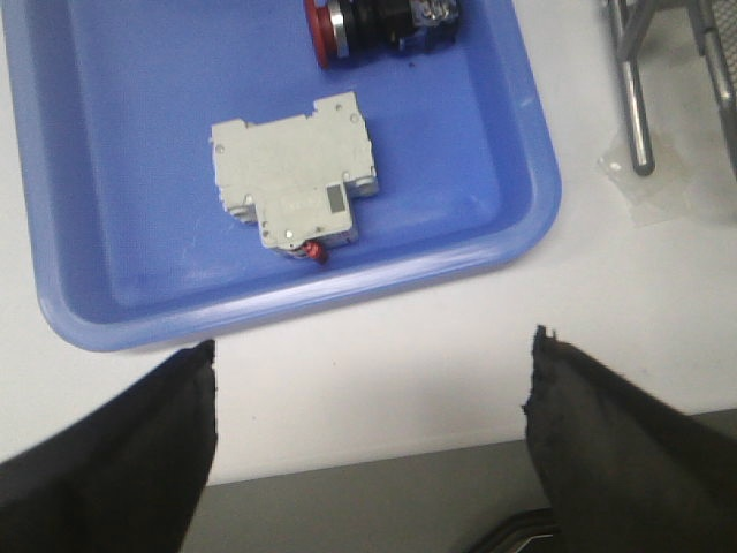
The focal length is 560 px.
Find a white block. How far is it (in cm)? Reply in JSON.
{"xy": [294, 173], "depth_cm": 27.2}
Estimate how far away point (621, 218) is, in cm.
29.5
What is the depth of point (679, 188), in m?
0.295
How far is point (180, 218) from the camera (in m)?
0.310
